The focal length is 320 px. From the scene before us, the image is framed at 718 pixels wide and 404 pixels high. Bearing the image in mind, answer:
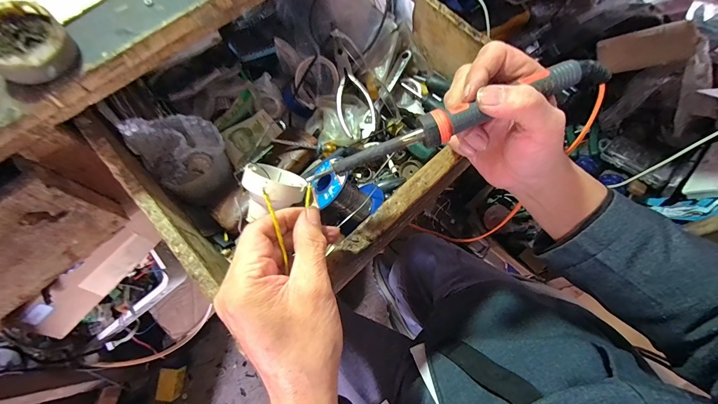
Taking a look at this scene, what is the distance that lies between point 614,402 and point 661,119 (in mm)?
552

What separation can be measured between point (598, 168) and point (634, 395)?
0.436 m

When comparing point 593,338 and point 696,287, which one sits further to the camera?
point 593,338

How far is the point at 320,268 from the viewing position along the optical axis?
0.219 m

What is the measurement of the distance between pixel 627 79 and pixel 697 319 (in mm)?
475

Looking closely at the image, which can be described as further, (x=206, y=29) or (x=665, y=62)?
(x=665, y=62)

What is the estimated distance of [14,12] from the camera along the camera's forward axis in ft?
0.769

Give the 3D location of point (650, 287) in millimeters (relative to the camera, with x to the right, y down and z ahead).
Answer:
(250, 73, 276)

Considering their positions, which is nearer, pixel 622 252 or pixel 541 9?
pixel 622 252

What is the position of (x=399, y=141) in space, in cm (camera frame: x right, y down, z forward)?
(3.1, -4.6, 24.3)

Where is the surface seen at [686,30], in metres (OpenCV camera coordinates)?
(0.522, -0.273, 0.512)

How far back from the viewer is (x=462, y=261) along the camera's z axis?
0.504 m

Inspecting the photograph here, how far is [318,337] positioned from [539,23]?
0.750 meters

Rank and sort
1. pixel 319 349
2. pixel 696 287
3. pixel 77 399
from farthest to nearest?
1. pixel 77 399
2. pixel 696 287
3. pixel 319 349

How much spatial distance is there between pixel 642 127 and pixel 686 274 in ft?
1.498

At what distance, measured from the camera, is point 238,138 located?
16.15 inches

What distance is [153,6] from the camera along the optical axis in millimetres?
266

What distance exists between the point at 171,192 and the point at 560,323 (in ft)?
1.637

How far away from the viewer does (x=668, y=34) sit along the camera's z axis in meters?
0.524

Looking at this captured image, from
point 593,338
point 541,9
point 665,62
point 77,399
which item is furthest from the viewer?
point 77,399

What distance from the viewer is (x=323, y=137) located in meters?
0.407

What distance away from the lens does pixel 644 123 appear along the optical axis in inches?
23.20

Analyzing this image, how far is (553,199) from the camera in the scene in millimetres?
285
